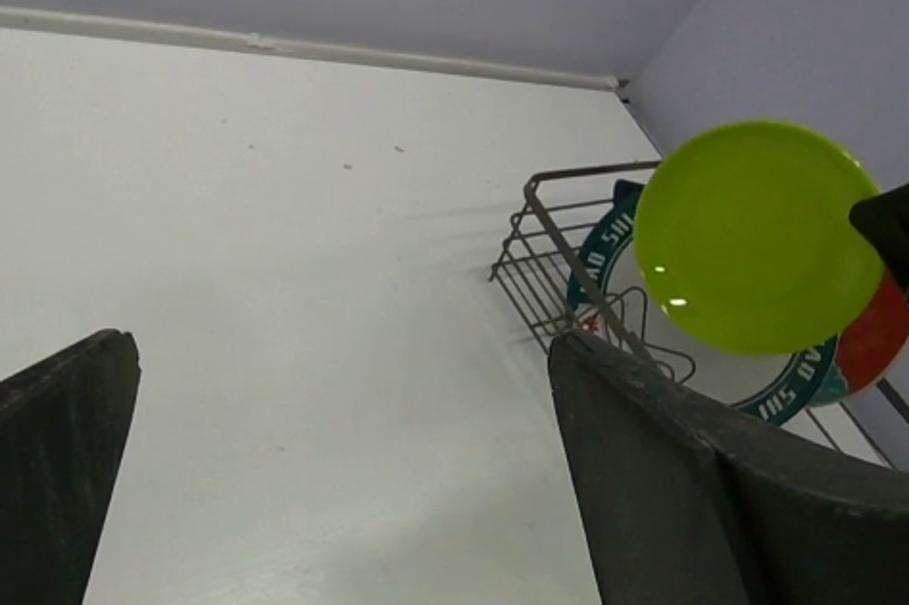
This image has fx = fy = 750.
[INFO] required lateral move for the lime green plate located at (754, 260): right
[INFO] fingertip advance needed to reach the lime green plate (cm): 22
